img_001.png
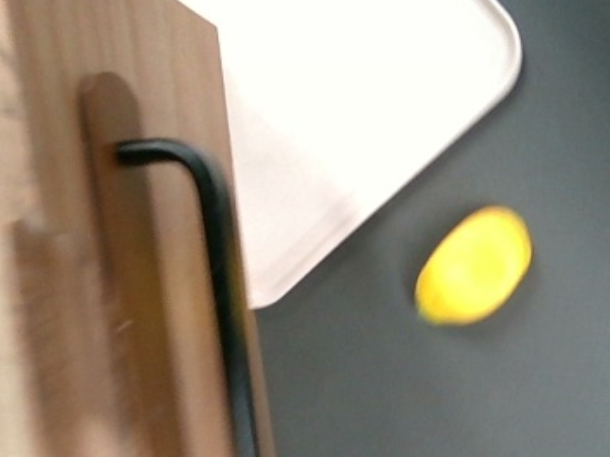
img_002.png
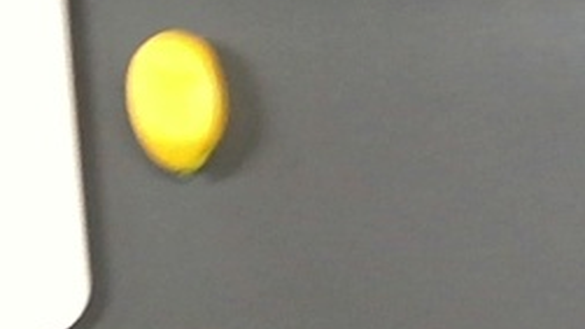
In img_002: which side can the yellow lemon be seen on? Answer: left
